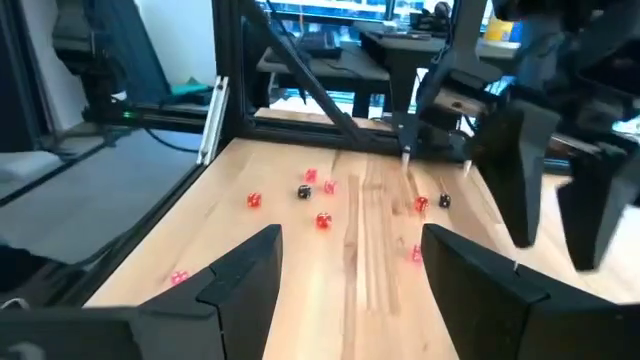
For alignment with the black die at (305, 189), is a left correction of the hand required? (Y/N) Y.
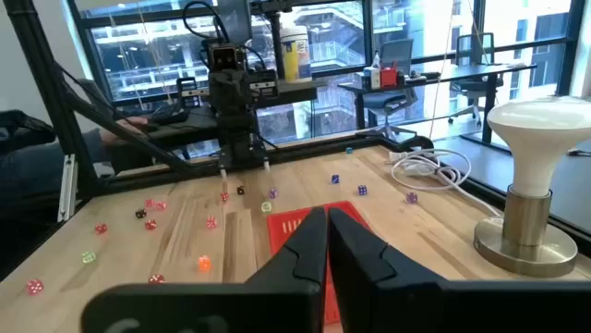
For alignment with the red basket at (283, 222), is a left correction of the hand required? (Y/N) Y.
